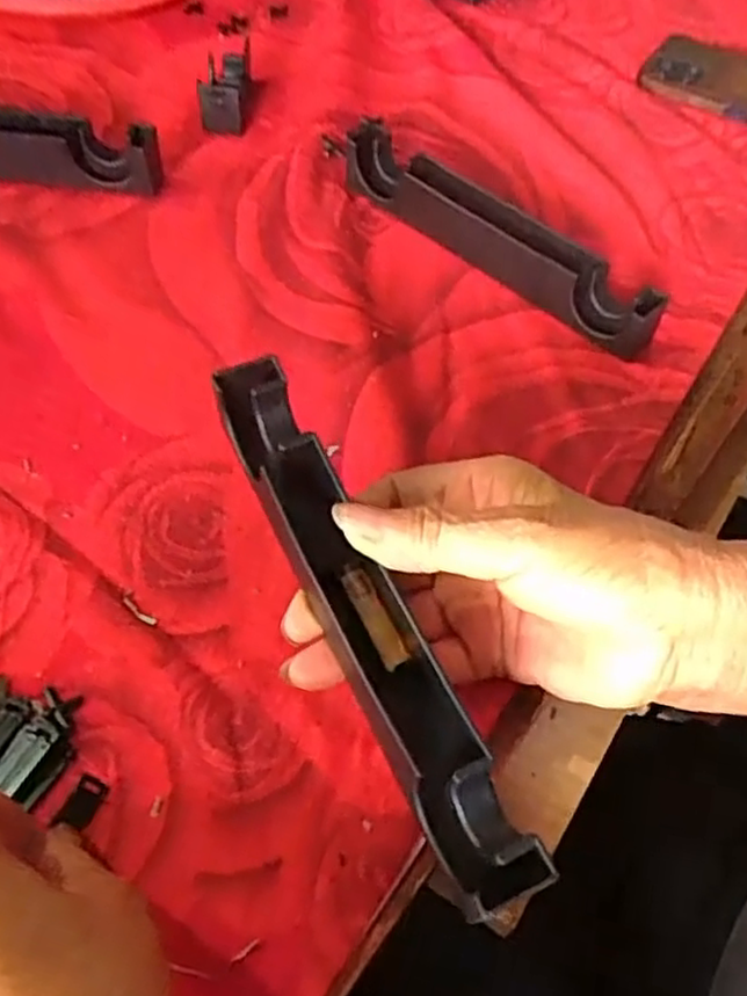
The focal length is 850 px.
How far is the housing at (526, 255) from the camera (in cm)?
45.4
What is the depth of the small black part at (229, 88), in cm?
51.6
